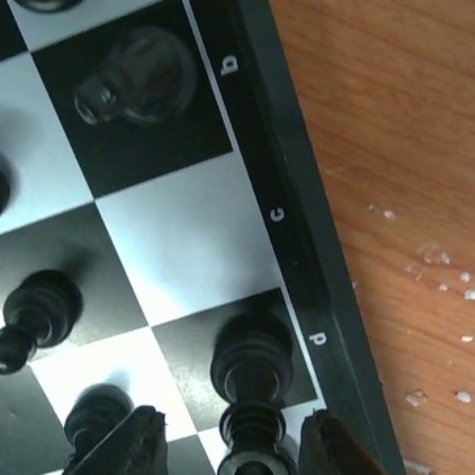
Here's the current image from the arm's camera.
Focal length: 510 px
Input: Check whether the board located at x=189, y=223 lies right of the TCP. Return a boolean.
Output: false
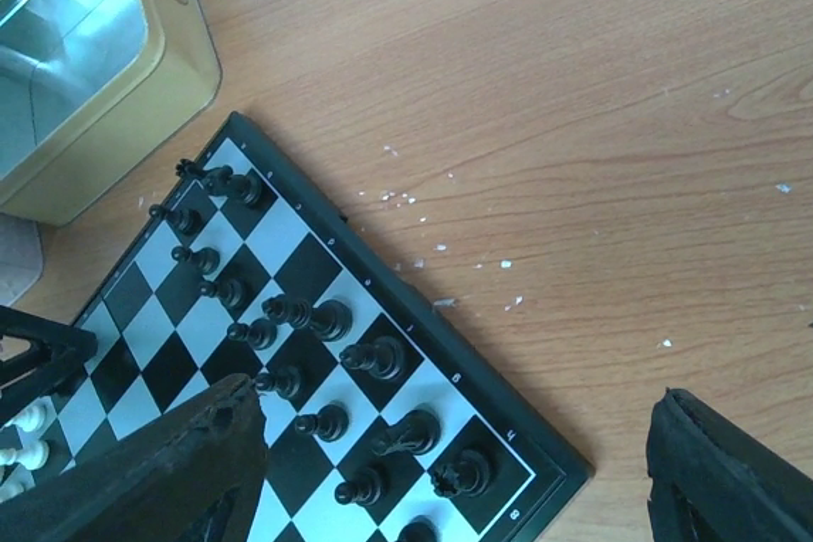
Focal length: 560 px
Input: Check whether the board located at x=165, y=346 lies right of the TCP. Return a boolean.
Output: false
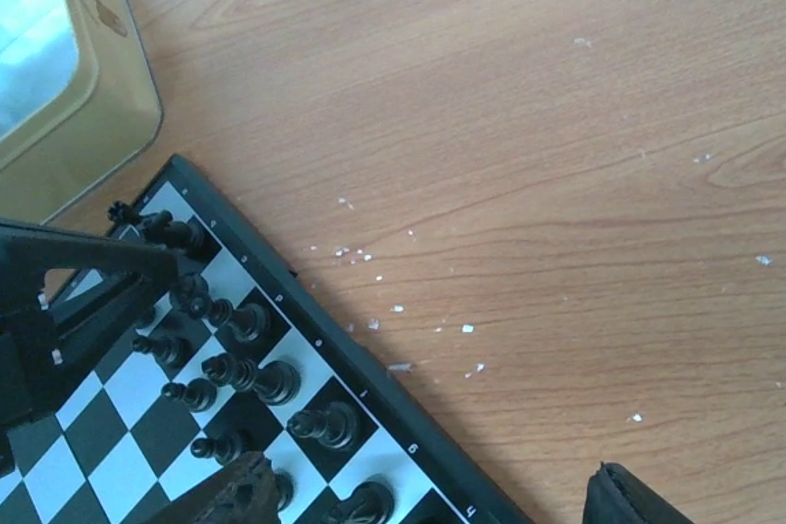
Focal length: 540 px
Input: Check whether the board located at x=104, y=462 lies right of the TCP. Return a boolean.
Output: false
